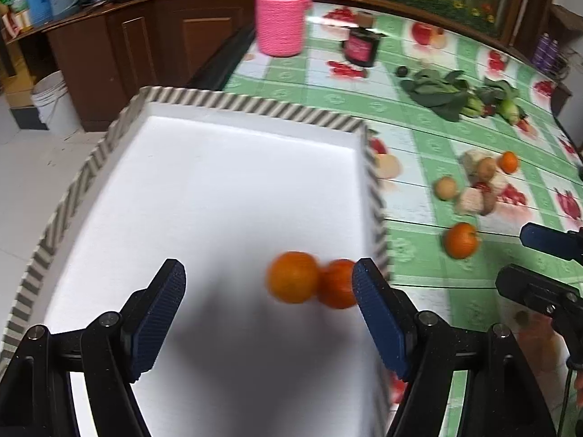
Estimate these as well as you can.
> Suppose the pink knitted jar at 280,18 exactly fills one box and the orange at 293,275 exactly fills another. Which box holds the pink knitted jar at 280,18, the smaller box or the bigger box?
The bigger box
> If a sonar at the camera pinged, whose echo would come back last, the pink knitted jar at 280,18 or the orange at 293,275?
The pink knitted jar
> True or false: the orange at 293,275 is not larger than the pink knitted jar at 280,18 in real life?
True
> Going from the bottom of the image toward the top, which do you get to later: the orange at 293,275 or the pink knitted jar at 280,18?
The pink knitted jar
